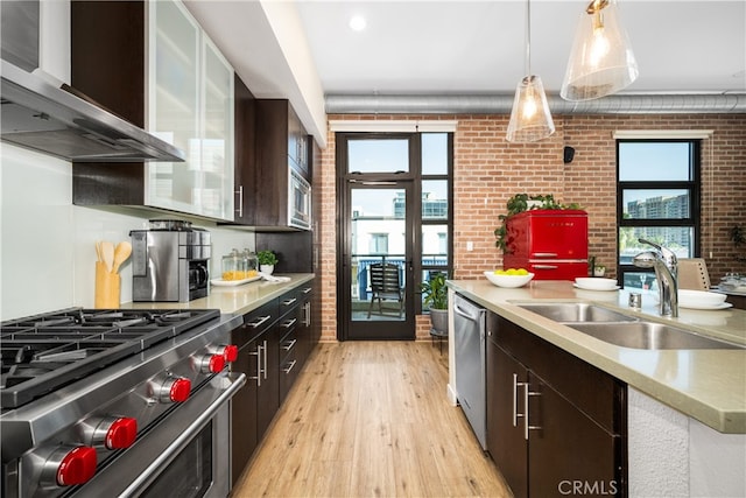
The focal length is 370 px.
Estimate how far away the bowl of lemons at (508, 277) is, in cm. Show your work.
Edges: (484, 276), (534, 276)
Physical size across the view ≈ 33.6 cm
Size in the image = 534 − 484 = 50 px
Depth = focal length × physical size / size in the image = 370 × 33.6 / 50 = 248.6 cm
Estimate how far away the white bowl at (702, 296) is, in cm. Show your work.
Edges: (678, 296), (726, 297)
Physical size across the view ≈ 19.9 cm
Size in the image = √((726 − 678)² + (297 − 296)²) = 48 px
Depth = focal length × physical size / size in the image = 370 × 19.9 / 48 = 153.4 cm
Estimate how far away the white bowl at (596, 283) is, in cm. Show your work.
Edges: (573, 285), (619, 286)
Physical size across the view ≈ 27.3 cm
Size in the image = √((619 − 573)² + (286 − 285)²) = 46 px
Depth = focal length × physical size / size in the image = 370 × 27.3 / 46 = 219.6 cm
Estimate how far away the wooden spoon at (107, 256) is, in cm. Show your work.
Edges: (107, 241), (109, 271)
Physical size across the view ≈ 13.4 cm
Size in the image = √((109 − 107)² + (271 − 241)²) = 30 px
Depth = focal length × physical size / size in the image = 370 × 13.4 / 30 = 165.3 cm
